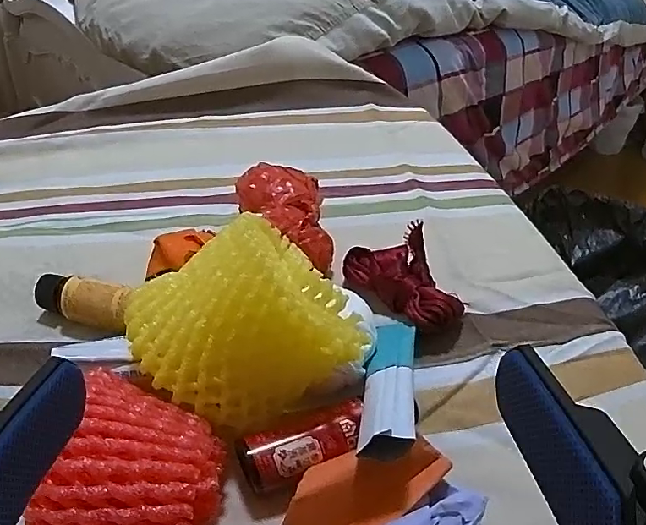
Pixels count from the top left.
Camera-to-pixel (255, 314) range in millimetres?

Pixel (255, 314) lies at roughly 175 mm from the camera.

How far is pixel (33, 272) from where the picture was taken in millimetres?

As far as I can tell, pixel (33, 272) is 270 mm from the camera.

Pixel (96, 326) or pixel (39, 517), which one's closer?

Of pixel (39, 517) and pixel (96, 326), the one in front from the camera's view is pixel (39, 517).

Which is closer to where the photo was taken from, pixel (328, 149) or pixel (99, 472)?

Between pixel (328, 149) and pixel (99, 472), the lens is nearest to pixel (99, 472).

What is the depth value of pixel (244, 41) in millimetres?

From the lens, pixel (244, 41) is about 503 mm away.

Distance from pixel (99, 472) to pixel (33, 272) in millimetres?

Measured in 3D, the distance from pixel (33, 272) to pixel (99, 472) is 187 mm.

